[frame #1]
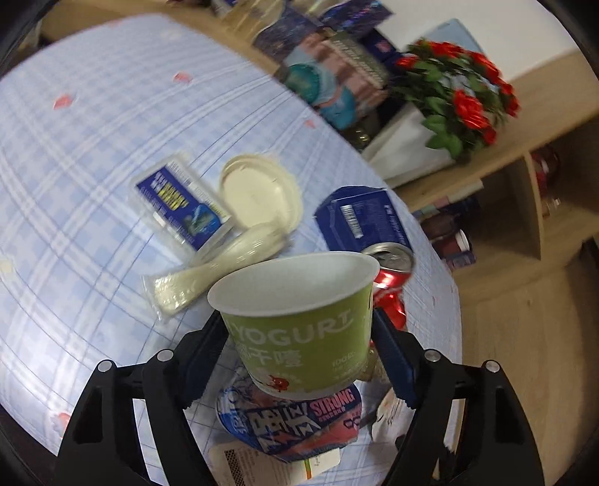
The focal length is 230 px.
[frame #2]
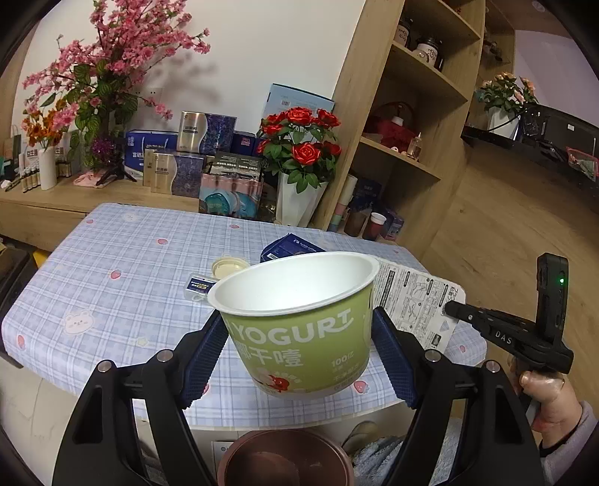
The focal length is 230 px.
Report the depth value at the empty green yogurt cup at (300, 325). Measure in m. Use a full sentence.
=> From the viewpoint of this photo, the empty green yogurt cup at (300, 325) is 0.078 meters away.
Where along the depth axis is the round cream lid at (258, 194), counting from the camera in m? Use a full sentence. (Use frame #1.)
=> The camera is separated from the round cream lid at (258, 194) by 0.228 meters.
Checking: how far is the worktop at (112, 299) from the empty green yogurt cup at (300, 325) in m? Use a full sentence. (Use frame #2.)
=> The direct distance between the worktop at (112, 299) and the empty green yogurt cup at (300, 325) works out to 0.418 meters.
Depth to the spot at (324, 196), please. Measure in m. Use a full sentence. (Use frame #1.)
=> The range from the camera to the spot at (324, 196) is 0.302 meters.
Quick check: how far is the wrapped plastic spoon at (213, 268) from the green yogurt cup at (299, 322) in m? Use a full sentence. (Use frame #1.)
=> Taking depth into account, the wrapped plastic spoon at (213, 268) and the green yogurt cup at (299, 322) are 0.100 meters apart.
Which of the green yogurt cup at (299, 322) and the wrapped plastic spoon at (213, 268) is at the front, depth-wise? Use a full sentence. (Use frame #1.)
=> Depth-wise, of the green yogurt cup at (299, 322) and the wrapped plastic spoon at (213, 268), the nearer is the green yogurt cup.
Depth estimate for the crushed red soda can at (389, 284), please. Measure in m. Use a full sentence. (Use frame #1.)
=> In camera coordinates, the crushed red soda can at (389, 284) has a depth of 0.184 meters.
